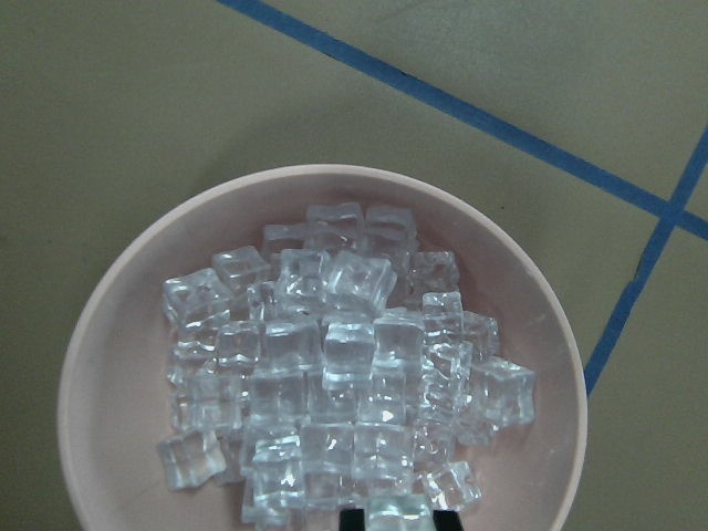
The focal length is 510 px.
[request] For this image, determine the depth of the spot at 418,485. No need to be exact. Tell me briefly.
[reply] Depth: 25 cm.
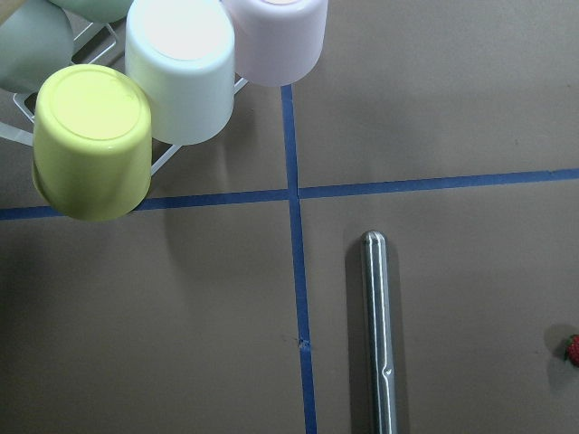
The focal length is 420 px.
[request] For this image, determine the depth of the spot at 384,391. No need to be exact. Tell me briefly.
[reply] Depth: 36 cm.
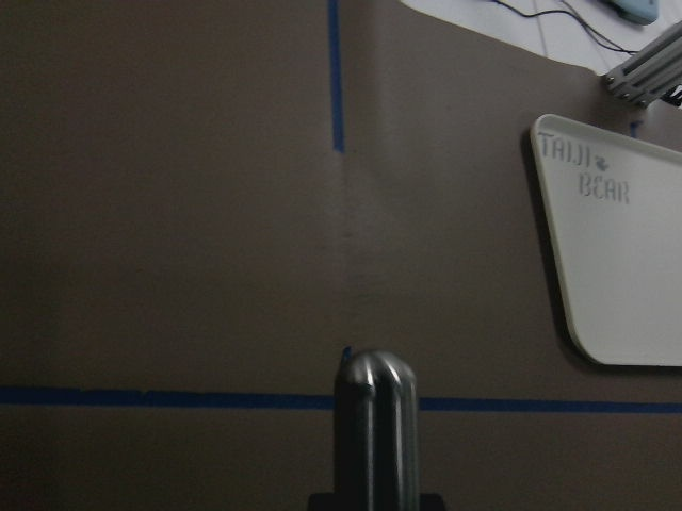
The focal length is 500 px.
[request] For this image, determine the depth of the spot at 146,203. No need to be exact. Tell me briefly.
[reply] Depth: 33 cm.
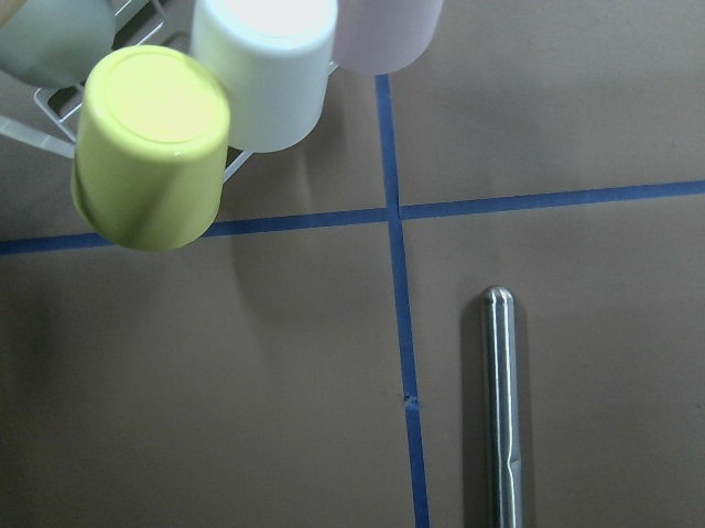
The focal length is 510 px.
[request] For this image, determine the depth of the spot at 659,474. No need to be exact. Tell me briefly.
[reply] Depth: 37 cm.
